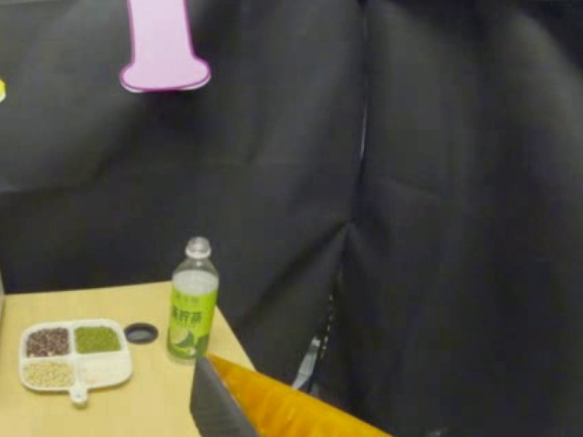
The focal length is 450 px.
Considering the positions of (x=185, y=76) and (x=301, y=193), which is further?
(x=301, y=193)

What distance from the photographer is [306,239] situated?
99.9cm

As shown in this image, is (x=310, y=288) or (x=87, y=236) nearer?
(x=87, y=236)

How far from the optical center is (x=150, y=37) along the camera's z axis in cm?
69.9

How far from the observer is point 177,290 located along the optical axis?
1.788ft

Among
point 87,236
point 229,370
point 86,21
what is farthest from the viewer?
point 87,236

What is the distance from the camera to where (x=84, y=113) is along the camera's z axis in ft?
2.291

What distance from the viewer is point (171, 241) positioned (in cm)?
87.0

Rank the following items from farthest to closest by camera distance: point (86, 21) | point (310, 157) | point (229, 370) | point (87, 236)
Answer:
point (310, 157)
point (87, 236)
point (86, 21)
point (229, 370)

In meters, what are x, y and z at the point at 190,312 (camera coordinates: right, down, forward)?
(-0.123, 0.137, 0.549)

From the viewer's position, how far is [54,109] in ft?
2.199

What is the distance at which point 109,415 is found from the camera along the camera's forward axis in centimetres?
46.9

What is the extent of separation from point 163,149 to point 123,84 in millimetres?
157

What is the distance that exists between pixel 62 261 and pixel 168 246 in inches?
8.63

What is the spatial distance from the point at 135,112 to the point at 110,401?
55.3 cm

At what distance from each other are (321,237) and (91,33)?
0.682m

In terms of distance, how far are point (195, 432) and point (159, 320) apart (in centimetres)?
25.4

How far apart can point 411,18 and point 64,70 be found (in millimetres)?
681

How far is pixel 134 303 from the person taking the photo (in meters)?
0.710

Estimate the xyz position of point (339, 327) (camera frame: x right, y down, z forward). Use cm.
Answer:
(14.5, 30.6, 111.9)

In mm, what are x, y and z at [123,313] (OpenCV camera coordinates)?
(-268, 183, 679)

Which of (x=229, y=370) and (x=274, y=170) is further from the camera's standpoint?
(x=274, y=170)

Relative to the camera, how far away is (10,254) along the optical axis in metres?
0.717
